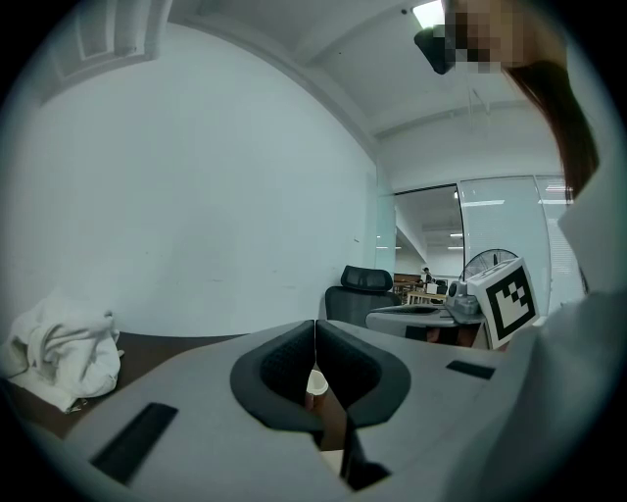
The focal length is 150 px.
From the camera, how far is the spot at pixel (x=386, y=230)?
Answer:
1.85 meters.
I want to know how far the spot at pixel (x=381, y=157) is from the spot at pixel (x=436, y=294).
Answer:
3.52 meters.
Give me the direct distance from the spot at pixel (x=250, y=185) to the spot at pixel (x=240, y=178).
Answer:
0.06 meters.
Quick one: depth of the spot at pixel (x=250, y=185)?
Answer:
0.69 meters.
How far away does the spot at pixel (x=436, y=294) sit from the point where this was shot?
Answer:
3.10 meters.
